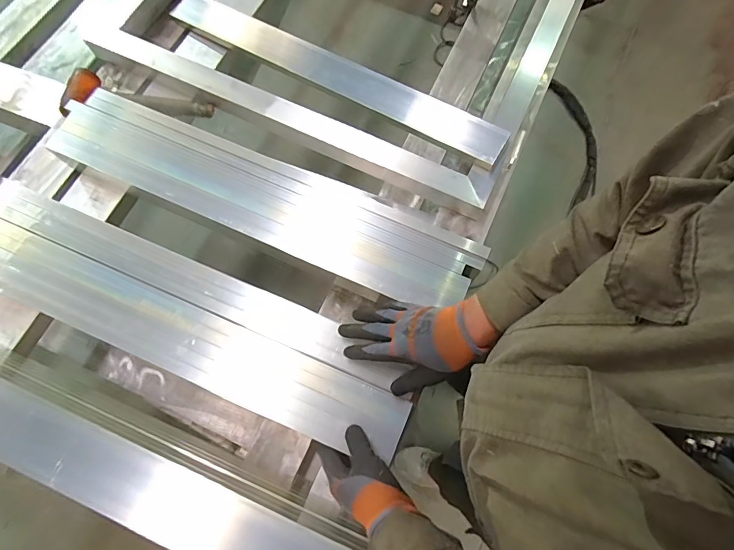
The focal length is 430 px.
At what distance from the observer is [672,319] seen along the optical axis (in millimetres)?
241

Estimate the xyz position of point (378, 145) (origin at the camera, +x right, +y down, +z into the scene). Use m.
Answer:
(0.021, -0.238, 0.780)

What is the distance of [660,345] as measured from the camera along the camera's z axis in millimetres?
241

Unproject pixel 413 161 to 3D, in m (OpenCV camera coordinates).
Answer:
(0.086, -0.209, 0.775)

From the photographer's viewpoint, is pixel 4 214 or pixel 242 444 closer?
pixel 4 214

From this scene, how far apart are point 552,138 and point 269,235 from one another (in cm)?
146.8

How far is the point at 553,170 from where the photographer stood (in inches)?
68.78

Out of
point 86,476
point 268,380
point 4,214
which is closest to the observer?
point 86,476

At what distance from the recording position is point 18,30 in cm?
108.5

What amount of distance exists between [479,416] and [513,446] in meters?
0.051

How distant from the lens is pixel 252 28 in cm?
90.0

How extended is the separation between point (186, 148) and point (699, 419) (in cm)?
78.7

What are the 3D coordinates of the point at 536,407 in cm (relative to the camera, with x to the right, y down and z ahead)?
(13.0, 10.2, 32.8)

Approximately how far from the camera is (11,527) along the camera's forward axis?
1318 mm

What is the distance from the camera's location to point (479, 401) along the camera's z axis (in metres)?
0.394

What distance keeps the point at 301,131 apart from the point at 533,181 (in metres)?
1.291

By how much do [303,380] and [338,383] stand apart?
5.1cm

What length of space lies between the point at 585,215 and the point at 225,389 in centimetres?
53.4

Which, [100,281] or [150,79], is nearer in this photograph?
[100,281]

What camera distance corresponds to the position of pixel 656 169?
390mm

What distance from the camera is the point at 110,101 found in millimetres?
793

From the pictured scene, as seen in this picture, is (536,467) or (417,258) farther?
(417,258)

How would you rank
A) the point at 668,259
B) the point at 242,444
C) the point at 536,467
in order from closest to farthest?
the point at 668,259, the point at 536,467, the point at 242,444
